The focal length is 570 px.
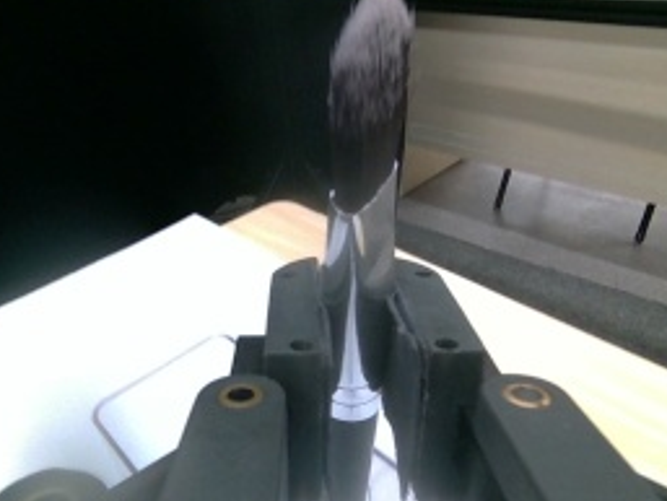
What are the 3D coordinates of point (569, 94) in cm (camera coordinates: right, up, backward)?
(53.9, 35.6, -133.4)

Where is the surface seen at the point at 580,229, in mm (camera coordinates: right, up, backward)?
(733, 60, -1726)

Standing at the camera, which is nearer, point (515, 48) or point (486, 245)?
point (515, 48)

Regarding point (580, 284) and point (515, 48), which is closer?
point (515, 48)

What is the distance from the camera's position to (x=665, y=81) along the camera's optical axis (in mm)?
1189

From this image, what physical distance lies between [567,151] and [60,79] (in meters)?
1.144

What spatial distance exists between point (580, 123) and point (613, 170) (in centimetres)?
13.3

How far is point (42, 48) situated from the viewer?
0.669m

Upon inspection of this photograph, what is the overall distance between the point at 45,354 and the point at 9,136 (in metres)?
0.399

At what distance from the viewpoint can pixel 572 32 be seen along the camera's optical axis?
126.9 cm

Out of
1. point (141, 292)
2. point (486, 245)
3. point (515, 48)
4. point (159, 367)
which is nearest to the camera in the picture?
point (159, 367)

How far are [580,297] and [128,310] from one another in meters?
1.306

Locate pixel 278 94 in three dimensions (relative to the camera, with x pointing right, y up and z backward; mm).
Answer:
(-98, 275, -1004)

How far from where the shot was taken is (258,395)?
0.220 feet

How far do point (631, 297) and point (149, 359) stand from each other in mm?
1382

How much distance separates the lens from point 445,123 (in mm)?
1597

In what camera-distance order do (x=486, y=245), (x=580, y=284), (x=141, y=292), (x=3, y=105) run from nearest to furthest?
1. (x=141, y=292)
2. (x=3, y=105)
3. (x=580, y=284)
4. (x=486, y=245)

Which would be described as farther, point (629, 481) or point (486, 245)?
point (486, 245)

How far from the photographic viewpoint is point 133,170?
80.9 centimetres

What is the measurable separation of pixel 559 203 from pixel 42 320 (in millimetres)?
1740

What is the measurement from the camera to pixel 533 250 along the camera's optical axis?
165.7 cm

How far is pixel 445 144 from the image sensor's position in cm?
163.1

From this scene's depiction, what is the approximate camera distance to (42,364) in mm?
373
